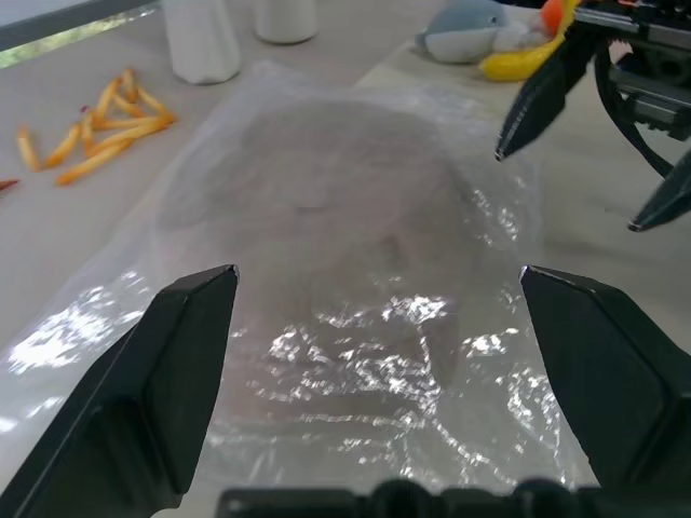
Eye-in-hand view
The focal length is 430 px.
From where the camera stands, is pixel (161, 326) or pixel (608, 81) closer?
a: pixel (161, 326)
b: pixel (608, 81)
a
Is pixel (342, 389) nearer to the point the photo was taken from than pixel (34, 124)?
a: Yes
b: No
a
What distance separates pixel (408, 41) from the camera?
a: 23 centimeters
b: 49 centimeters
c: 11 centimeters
b
